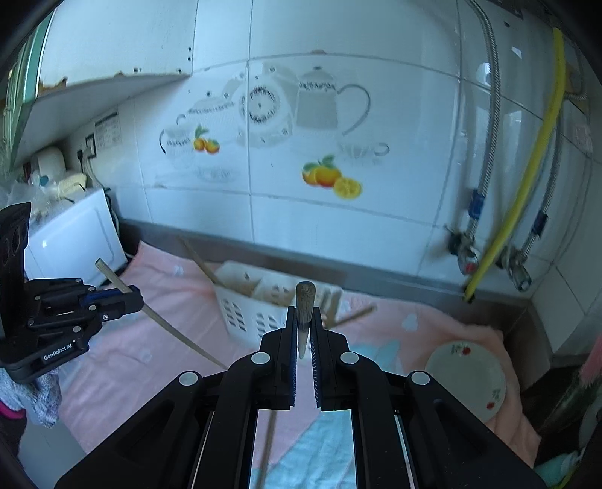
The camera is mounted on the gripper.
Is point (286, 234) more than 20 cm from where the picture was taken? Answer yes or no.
Yes
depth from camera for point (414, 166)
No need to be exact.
30 cm
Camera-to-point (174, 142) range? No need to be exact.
39 cm
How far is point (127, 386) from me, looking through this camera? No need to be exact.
28 cm
